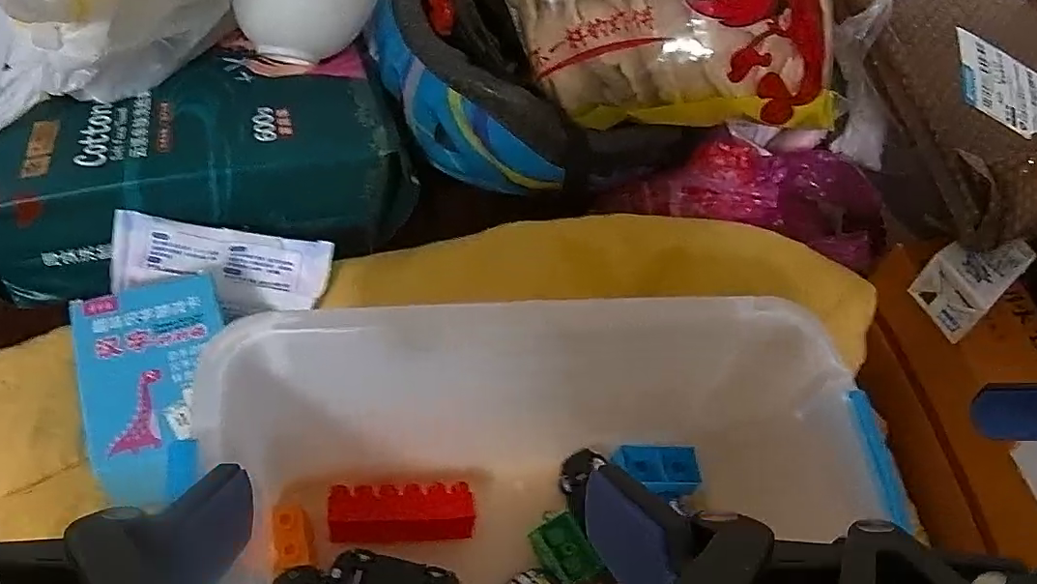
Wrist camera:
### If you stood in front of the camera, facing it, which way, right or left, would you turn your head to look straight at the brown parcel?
left

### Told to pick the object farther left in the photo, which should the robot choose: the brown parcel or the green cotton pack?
the green cotton pack

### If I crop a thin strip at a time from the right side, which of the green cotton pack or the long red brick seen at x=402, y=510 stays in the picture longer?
the green cotton pack

